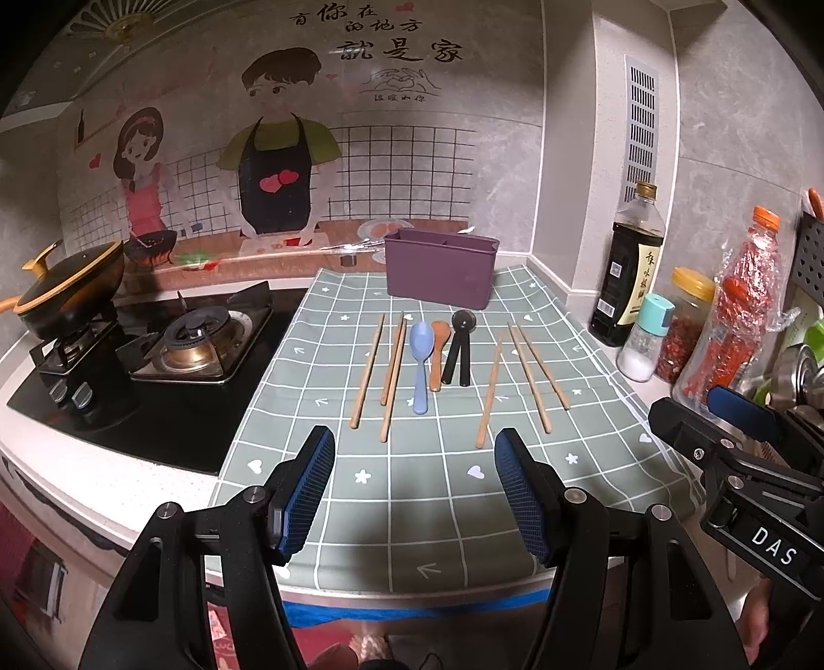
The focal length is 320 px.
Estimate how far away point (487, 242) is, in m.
0.527
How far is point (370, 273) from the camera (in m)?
0.647
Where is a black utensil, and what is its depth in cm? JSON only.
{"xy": [464, 322], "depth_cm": 46.7}
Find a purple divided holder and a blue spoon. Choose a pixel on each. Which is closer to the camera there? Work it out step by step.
Purple divided holder: pixel (447, 268), depth ≈ 50.2 cm
Blue spoon: pixel (422, 336), depth ≈ 42.1 cm
Depths: 42.1 < 50.2
Answer: blue spoon
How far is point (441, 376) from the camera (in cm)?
37.0
